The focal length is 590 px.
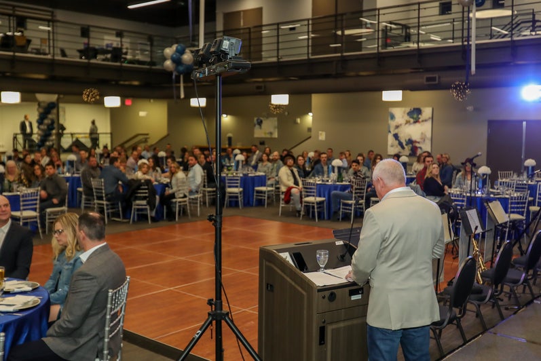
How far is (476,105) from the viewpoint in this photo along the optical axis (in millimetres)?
15547

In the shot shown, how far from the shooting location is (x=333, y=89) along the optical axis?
46.6 feet

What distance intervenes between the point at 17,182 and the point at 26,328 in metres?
7.36

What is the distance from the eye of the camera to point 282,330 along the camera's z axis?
3467mm

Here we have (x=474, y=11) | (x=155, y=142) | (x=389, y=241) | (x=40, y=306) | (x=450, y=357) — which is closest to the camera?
(x=389, y=241)

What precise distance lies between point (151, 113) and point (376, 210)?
23.7 metres

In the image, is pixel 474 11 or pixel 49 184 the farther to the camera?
pixel 49 184

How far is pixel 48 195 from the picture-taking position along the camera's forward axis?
10094mm

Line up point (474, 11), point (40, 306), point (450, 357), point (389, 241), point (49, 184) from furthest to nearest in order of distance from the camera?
point (49, 184), point (474, 11), point (450, 357), point (40, 306), point (389, 241)

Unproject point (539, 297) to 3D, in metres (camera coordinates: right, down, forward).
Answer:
(2.86, 1.24, 6.27)

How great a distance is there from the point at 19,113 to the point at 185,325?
1993cm

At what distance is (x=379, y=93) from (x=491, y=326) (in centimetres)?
1299

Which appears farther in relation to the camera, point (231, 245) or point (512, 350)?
point (231, 245)

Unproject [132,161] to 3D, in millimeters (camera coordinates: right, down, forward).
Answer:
(-3294, -462, 14102)

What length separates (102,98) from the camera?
2273 centimetres

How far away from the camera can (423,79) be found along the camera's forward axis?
12594 millimetres

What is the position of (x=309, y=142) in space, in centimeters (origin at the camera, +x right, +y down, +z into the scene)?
(131, -128, 1964)

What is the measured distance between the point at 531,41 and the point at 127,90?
11.0m

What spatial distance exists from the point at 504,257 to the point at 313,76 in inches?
396

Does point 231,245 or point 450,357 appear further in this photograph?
point 231,245

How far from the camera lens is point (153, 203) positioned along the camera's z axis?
10969 millimetres

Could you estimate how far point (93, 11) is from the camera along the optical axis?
21.2 metres

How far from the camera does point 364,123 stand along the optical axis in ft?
59.3
